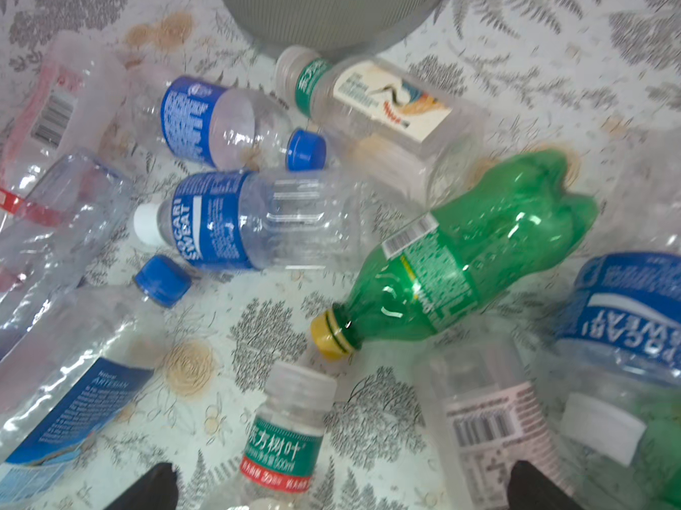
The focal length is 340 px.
Query: If you traced a finger across the picture starting from its left side, would it hit the yellow cap at <333, 343> after the green bottle at <506, 231>?
1) no
2) yes
Result: 1) no
Query: Suppose the image is a map with north at the top. Is the green bottle at <506, 231> north of the yellow cap at <333, 343>?
1) yes
2) no
Result: 1) yes
Query: If the camera rolled a half turn around its lens axis, which side of the image would the green bottle at <506, 231> be on, left or right?
1) left
2) right
Result: 1) left
